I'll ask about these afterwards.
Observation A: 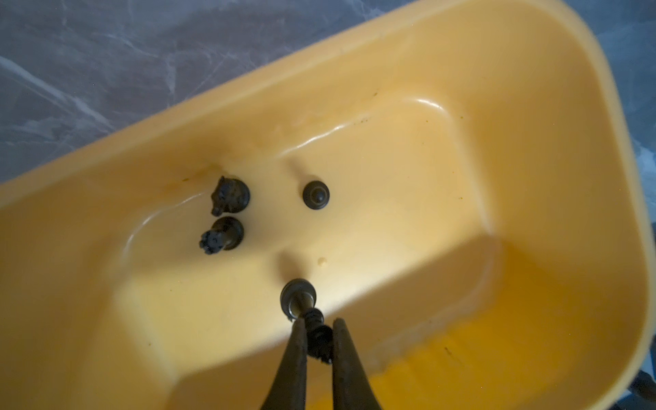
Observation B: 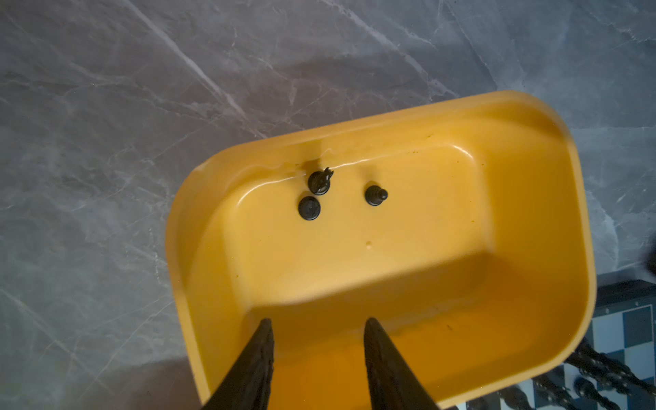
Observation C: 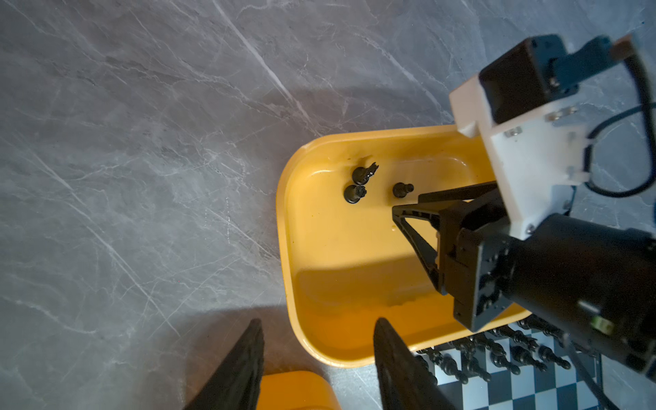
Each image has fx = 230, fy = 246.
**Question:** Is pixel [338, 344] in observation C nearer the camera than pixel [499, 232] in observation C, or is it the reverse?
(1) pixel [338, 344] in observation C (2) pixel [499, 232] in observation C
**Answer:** (2) pixel [499, 232] in observation C

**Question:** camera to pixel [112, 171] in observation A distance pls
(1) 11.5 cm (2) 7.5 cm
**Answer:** (2) 7.5 cm

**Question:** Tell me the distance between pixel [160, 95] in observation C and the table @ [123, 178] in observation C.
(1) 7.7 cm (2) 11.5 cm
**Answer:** (1) 7.7 cm

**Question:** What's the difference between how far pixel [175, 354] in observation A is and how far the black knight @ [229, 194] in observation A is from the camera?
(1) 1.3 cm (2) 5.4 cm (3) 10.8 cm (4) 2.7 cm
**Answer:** (4) 2.7 cm

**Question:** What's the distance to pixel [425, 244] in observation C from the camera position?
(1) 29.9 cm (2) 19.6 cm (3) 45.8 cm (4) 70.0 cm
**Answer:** (2) 19.6 cm

